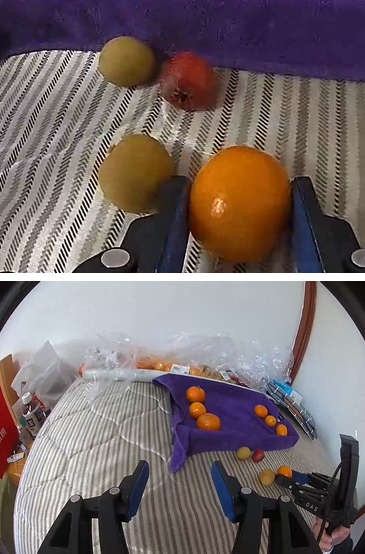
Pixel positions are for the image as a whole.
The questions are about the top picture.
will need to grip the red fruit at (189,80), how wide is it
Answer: 0.025 meters
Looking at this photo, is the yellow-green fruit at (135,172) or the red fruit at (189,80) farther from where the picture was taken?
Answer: The red fruit
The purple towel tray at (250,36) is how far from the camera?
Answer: 0.157 meters
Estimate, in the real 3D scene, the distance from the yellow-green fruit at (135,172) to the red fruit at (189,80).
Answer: 0.044 meters
